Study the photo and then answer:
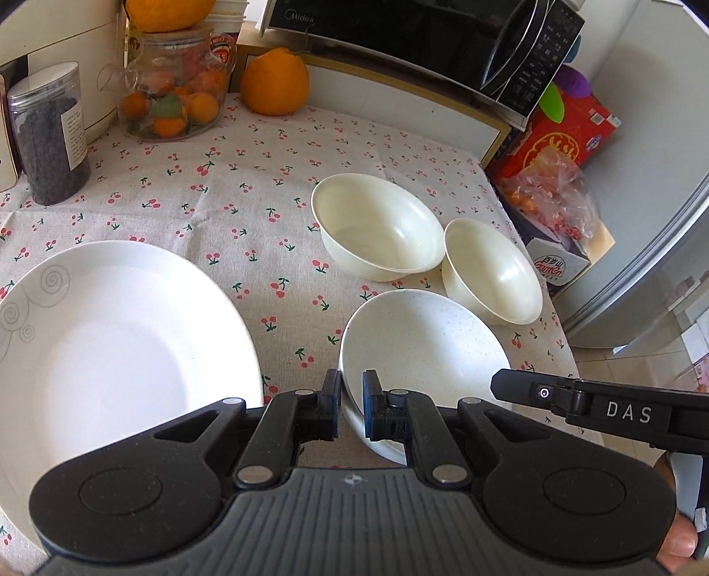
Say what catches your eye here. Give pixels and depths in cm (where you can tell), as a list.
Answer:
- microwave (421, 40): 35.0 cm
- dark-filled canister (48, 137)
- speckled plate (425, 346): 20.4 cm

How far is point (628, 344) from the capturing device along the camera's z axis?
39.41 inches

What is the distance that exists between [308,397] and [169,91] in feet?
1.14

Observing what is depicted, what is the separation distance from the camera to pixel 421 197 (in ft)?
1.24

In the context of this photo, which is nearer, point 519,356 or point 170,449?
point 170,449

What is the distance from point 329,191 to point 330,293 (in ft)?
0.28

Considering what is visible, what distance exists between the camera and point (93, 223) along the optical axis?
0.20 meters

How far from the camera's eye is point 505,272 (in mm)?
311

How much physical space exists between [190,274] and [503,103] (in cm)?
53.0

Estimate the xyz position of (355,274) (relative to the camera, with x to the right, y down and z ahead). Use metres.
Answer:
(0.003, -0.021, 0.265)

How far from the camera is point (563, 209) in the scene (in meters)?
0.61

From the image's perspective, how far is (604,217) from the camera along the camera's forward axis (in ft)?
2.12

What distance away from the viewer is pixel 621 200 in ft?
1.94

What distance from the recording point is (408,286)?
0.28 meters

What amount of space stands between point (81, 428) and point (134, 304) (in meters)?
0.08

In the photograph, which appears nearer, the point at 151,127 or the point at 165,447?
the point at 165,447

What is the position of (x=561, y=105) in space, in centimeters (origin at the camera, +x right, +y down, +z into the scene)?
(39.4, -36.6, 44.2)

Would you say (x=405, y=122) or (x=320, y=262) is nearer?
(x=320, y=262)
